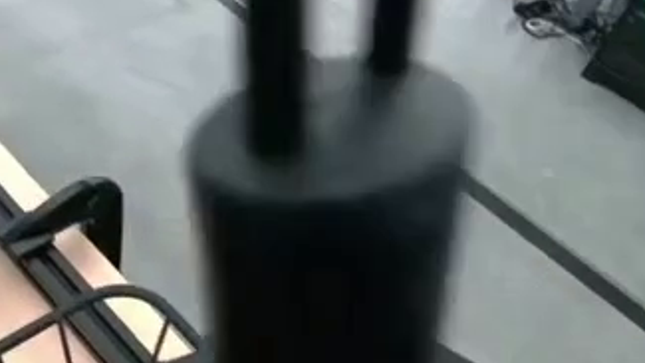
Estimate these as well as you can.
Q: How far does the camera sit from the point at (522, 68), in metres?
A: around 2.437 metres
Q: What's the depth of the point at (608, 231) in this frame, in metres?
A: around 1.914 metres
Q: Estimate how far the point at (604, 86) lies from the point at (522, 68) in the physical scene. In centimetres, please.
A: around 33.4 centimetres
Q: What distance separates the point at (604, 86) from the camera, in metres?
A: around 2.509 metres
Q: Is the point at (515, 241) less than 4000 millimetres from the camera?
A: yes
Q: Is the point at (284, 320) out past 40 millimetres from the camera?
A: yes
